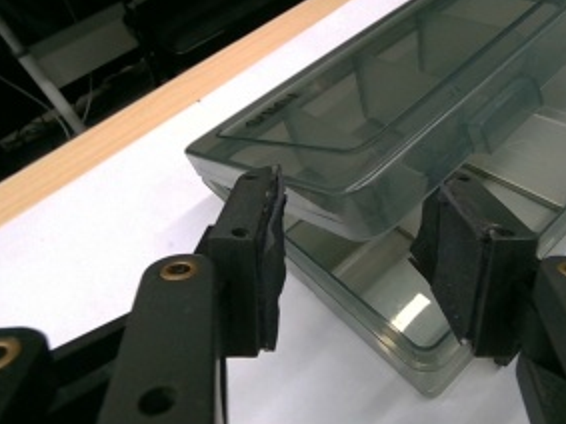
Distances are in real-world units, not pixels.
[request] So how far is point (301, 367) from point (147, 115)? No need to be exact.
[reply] 28 cm
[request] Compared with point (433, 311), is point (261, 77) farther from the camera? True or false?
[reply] true
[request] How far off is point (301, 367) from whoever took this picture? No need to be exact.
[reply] 16 cm
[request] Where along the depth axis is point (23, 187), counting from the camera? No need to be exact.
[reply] 35 cm
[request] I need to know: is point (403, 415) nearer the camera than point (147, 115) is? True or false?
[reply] true
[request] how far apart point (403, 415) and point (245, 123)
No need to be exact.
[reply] 14 cm
